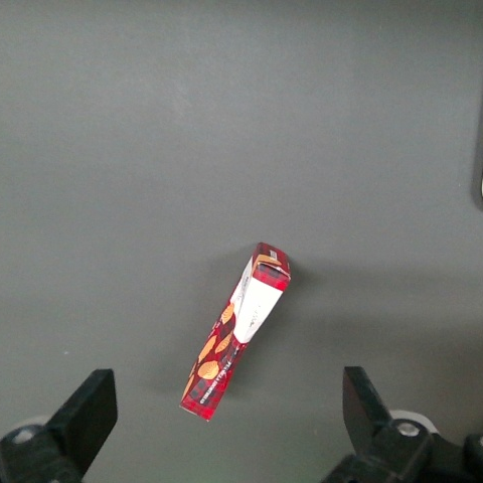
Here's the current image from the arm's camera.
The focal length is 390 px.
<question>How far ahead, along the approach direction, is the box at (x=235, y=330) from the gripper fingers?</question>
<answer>roughly 276 mm</answer>
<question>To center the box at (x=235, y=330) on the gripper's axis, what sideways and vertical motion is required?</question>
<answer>9 mm left / 91 mm down</answer>
